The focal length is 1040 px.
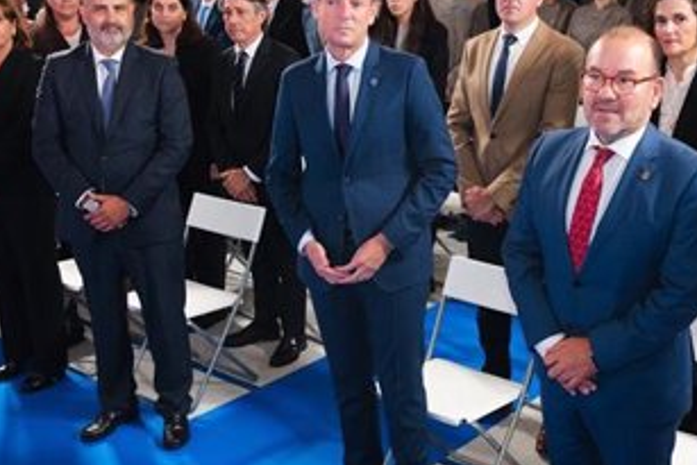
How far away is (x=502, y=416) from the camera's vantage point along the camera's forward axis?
3.81 metres

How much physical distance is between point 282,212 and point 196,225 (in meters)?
1.42

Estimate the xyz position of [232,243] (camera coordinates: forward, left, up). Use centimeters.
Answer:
(634, 69, -7)

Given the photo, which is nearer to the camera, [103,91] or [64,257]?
[103,91]

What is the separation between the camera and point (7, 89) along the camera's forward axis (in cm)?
452

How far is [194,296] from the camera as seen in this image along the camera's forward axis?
4.72m

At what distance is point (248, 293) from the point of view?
5.84 meters

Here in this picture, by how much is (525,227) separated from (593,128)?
1.15 feet

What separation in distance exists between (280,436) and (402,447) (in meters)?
1.14

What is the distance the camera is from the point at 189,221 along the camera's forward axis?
4.76 m

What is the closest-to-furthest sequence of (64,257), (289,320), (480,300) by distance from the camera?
1. (480,300)
2. (289,320)
3. (64,257)

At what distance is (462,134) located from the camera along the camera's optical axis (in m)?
4.33

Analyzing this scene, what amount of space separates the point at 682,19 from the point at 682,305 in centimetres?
157

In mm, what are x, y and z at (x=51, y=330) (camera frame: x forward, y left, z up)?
(4811, 1340, -439)

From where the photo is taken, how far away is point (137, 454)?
424 cm

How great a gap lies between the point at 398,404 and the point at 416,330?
24 centimetres

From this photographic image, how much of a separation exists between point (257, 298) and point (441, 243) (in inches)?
54.1

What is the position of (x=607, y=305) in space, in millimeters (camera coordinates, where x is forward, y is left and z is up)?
(2651, -664, -186)

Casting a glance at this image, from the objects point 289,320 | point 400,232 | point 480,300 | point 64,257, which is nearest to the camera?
point 400,232

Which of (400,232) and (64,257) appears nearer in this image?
(400,232)

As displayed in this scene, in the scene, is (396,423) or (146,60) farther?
(146,60)

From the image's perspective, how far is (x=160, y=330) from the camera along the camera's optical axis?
13.9ft

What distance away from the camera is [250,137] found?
4954mm
